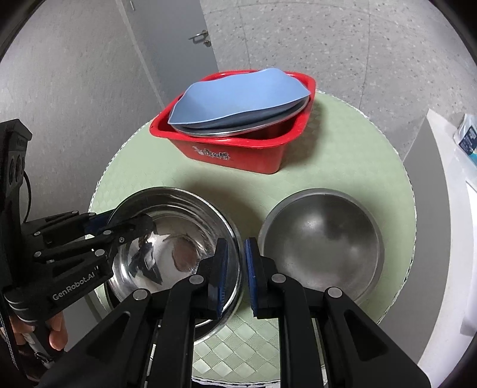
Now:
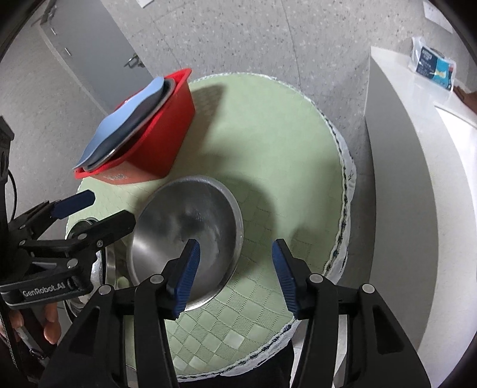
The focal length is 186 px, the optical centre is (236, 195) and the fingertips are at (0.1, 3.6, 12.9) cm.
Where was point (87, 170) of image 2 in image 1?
[182, 132]
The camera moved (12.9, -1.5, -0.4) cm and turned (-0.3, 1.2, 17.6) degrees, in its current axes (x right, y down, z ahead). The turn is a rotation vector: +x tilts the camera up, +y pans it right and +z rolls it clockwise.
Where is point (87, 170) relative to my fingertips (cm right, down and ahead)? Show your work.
Match in image 1: (182, 132)
Lens distortion: too large to triangulate
Estimated depth ≈ 19.2 cm
Right of the camera ≈ -20.5 cm
Down from the camera ≈ -3.4 cm
Offset = (right, down, depth) - fingertips = (-20.5, -3.4, 19.2) - (0.1, 3.6, 12.9) = (-20.6, -7.0, 6.3) cm
If I closed now, would that point be between the fingertips? no
